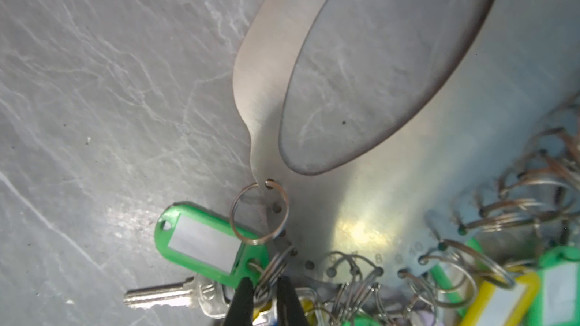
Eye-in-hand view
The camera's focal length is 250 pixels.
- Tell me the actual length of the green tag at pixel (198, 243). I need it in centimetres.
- approximately 4.1 centimeters
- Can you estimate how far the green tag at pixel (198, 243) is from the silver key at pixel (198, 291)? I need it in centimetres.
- approximately 2.4 centimeters
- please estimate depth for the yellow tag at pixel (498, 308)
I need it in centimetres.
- approximately 10.3 centimeters
